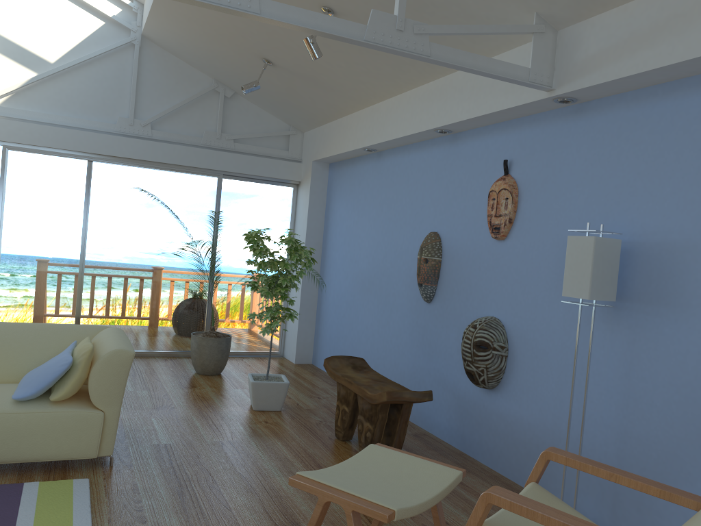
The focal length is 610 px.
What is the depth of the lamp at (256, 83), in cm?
536.1
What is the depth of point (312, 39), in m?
4.034
